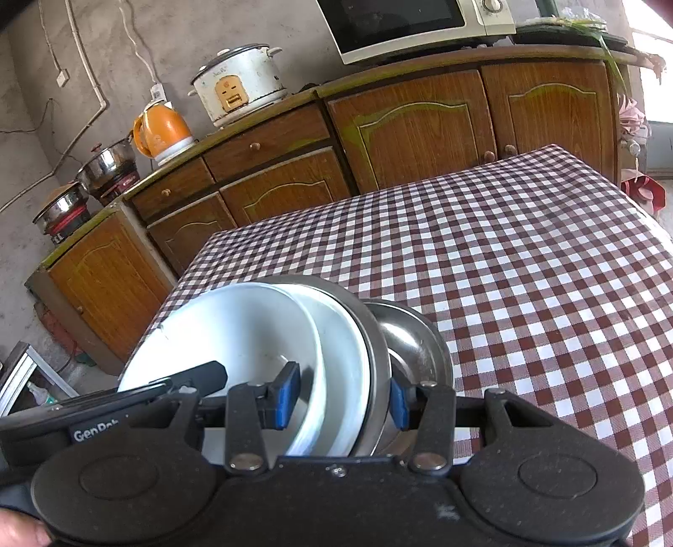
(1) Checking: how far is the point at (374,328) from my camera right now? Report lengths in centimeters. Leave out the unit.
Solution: 13.0
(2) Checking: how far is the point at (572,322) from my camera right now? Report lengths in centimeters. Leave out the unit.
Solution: 24.4
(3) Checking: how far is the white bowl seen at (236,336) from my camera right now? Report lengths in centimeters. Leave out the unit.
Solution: 16.9
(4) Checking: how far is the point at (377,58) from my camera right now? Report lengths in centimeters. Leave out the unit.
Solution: 61.0
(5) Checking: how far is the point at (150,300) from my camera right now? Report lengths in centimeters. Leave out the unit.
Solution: 106.7
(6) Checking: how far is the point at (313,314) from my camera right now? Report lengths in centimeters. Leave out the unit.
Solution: 14.0
